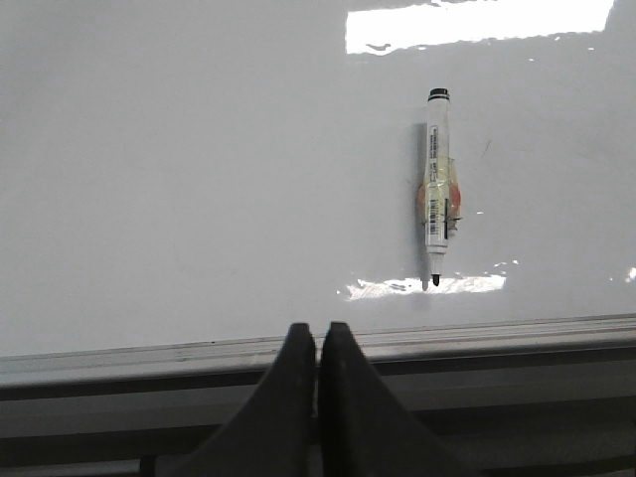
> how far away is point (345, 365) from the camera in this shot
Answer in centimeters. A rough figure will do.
9 centimeters
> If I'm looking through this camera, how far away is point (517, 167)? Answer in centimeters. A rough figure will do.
36 centimeters
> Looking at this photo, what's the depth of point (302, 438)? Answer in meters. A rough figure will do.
0.07 meters
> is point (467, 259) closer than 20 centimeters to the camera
nope
